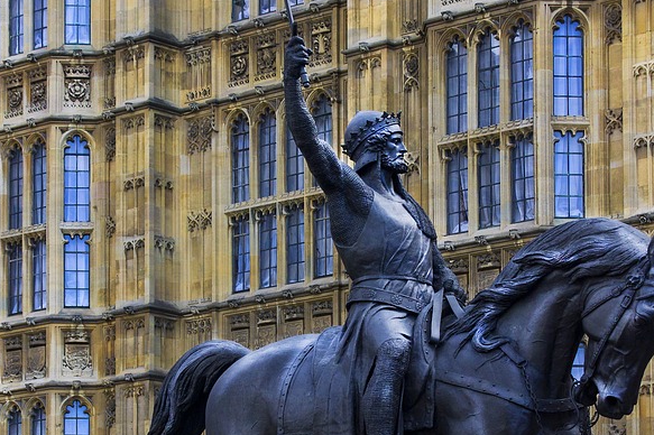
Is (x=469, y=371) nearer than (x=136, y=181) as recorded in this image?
Yes

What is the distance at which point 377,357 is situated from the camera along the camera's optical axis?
1403 cm

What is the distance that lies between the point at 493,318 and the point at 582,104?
68.9 ft

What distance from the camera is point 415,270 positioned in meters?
14.5

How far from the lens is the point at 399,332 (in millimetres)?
14133

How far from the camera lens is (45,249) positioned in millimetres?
40775

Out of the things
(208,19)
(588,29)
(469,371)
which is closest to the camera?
(469,371)

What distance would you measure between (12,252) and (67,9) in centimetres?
447

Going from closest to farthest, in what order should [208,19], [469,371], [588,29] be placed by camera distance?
[469,371] → [588,29] → [208,19]

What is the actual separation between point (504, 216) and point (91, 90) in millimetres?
9458

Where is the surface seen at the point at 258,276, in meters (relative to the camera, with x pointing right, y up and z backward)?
(-1.15, -0.99, -39.16)

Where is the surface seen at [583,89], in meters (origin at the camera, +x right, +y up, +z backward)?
(3.82, 1.91, -34.67)

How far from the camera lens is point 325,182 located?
14.6 metres

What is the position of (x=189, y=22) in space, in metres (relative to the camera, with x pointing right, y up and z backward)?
(-2.44, 3.45, -41.12)

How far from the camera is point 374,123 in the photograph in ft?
49.1

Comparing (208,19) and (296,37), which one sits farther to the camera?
(208,19)

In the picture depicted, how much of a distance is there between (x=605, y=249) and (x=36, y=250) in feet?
93.0

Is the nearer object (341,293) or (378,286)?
(378,286)

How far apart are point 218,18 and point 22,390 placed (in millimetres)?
7353

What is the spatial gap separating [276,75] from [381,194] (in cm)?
2466

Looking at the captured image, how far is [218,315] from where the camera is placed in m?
39.6

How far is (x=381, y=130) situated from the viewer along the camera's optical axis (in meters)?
14.9

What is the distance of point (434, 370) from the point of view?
46.1ft
